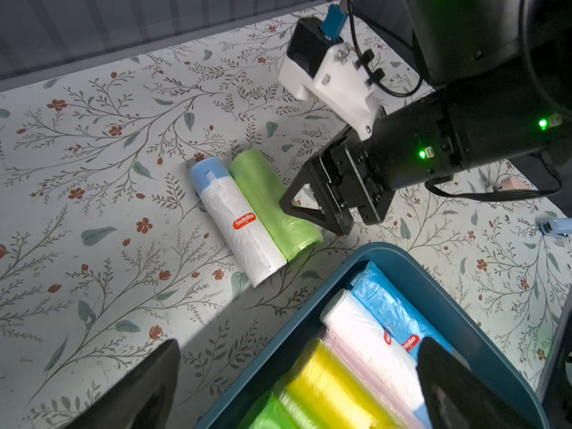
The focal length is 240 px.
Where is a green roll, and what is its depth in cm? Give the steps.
Location: (293, 233)
Edge pixels: (241, 153), (304, 248)
Size in pixels = √((304 − 241)² + (248 − 153)²) = 114 px
Physical size ≈ 12.9 cm
Depth = focal length × physical size / size in pixels = 240 × 12.9 / 114 = 27.2 cm
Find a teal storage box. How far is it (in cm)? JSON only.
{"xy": [427, 295], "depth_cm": 26.5}
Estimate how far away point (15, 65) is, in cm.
31.2
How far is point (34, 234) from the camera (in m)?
0.245
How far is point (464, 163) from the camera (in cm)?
15.3
